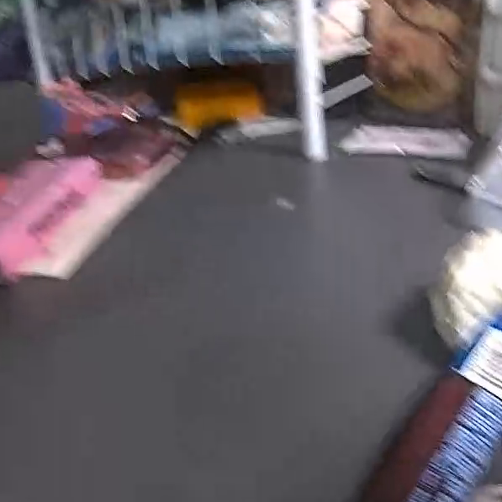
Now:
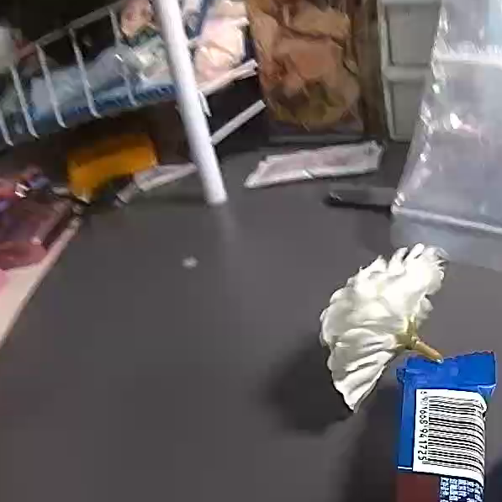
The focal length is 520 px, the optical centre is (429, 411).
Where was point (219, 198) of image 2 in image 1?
[318, 155]
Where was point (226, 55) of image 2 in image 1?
[343, 30]
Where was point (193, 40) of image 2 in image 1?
[316, 11]
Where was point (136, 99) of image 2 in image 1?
[258, 54]
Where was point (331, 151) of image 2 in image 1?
[422, 132]
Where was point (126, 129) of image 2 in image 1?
[237, 78]
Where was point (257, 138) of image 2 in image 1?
[354, 108]
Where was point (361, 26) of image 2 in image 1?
[467, 27]
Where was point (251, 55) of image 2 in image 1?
[364, 34]
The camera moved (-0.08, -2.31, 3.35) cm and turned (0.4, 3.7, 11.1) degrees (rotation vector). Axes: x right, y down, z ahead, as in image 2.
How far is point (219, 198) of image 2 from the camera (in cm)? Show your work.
Match in image 1: (318, 155)
Lens distortion: too large to triangulate
Depth by eye ≈ 27.8 cm
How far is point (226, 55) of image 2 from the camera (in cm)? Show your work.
Match in image 1: (343, 30)
Lens distortion: too large to triangulate
Depth by eye ≈ 25.6 cm
